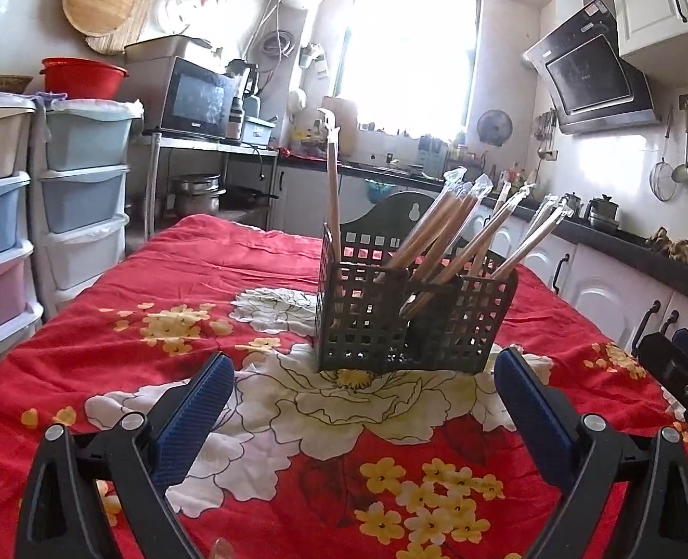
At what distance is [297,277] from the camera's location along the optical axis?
18.09 inches

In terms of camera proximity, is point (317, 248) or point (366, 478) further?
point (317, 248)

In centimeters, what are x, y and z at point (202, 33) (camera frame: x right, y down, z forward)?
(-76.0, -126.7, 118.4)

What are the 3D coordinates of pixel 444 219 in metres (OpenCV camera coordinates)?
(0.070, -0.041, 0.213)

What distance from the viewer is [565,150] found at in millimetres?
1576

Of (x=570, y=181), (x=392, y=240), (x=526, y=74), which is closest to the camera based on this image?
(x=392, y=240)

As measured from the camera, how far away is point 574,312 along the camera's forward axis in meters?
0.48

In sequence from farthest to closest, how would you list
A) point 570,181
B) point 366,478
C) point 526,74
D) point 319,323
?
point 526,74, point 570,181, point 319,323, point 366,478

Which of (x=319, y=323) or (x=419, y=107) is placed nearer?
(x=319, y=323)

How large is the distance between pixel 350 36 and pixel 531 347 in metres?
2.80

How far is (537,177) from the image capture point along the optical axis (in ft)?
6.12

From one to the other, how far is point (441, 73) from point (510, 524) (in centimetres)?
281.7

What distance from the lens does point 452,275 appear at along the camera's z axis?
0.836 ft

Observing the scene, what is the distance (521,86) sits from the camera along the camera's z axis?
1.99 metres

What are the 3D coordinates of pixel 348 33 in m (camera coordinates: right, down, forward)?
(0.013, -2.082, 2.141)

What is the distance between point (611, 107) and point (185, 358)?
5.859 feet

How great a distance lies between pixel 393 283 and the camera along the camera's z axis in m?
0.25

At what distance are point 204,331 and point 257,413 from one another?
0.390 ft

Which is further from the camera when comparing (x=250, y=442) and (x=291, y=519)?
(x=250, y=442)

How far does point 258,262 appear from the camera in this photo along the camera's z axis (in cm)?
49.5

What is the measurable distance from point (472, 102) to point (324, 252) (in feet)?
8.25

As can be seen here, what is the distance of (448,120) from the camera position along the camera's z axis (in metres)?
2.26

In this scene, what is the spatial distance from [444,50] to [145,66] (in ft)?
7.69
